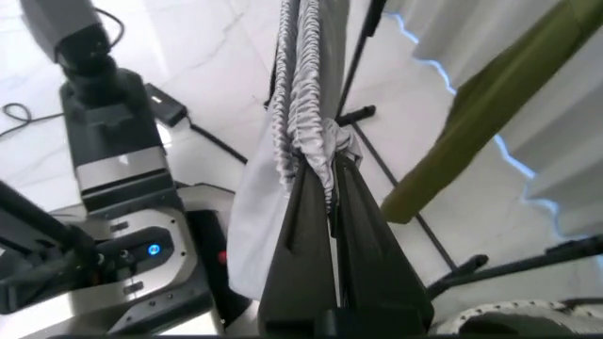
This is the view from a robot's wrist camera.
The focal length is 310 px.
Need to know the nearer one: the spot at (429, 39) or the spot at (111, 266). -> spot at (111, 266)
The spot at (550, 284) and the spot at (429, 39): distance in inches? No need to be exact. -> 44
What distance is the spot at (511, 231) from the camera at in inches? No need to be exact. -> 45
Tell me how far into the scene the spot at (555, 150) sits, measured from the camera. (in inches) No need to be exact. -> 45
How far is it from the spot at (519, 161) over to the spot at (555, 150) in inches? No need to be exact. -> 6
